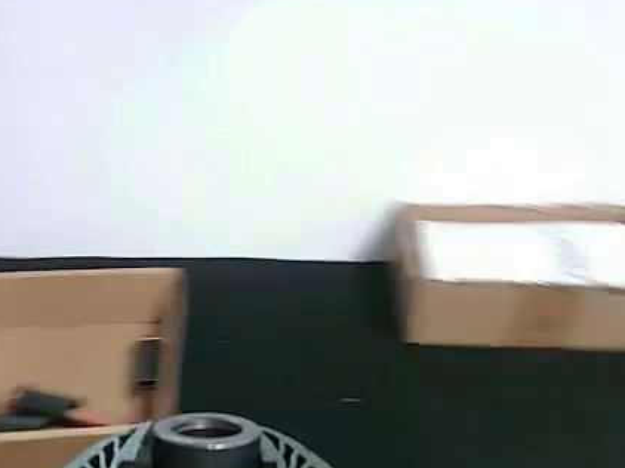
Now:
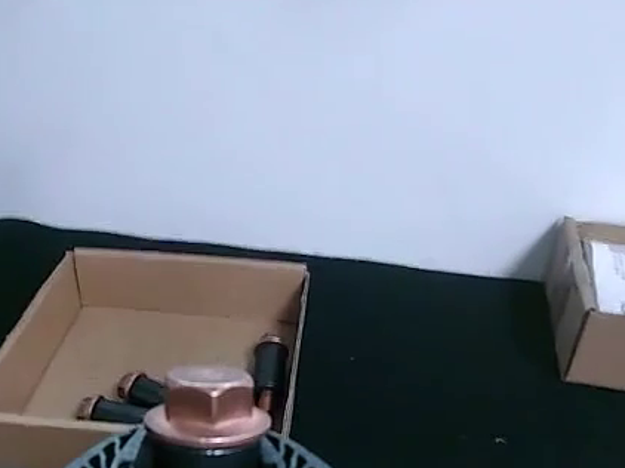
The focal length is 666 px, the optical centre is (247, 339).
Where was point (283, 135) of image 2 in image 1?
[137, 149]
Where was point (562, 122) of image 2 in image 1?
[379, 119]
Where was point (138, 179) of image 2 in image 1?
[2, 203]
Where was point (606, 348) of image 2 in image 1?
[434, 310]
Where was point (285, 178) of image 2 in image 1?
[144, 189]
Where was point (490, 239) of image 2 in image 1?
[335, 227]
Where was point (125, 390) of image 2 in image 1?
[12, 402]
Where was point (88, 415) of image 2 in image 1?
out of view
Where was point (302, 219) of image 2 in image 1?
[166, 226]
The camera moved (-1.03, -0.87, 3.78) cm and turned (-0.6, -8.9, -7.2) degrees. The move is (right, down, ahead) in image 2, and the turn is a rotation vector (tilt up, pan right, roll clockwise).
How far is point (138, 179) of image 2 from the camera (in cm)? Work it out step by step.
Match in image 1: (2, 203)
Lens distortion: small
With the camera's turn undone = (2, 203) rotated by (0.6, 8.9, 7.2) degrees = (132, 179)
Shift in x = 132 − 138 = -6 px, too small to triangulate
Depth ≈ 50.6 cm
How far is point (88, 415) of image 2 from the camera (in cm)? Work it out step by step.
Match in image 1: out of view, so can't triangulate
Depth ≈ 36.7 cm
